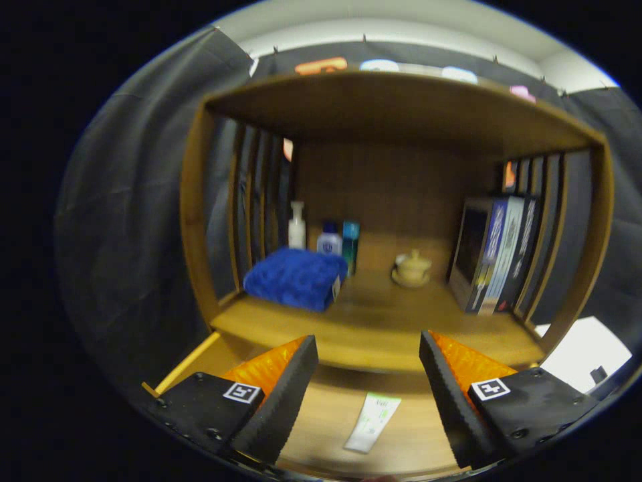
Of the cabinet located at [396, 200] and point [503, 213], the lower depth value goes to point [503, 213].
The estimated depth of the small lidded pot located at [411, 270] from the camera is 477 mm.
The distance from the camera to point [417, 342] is 286 mm.
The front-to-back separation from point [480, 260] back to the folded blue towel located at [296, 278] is 104 mm.
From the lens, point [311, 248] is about 655 mm away.
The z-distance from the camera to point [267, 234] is 541 mm.
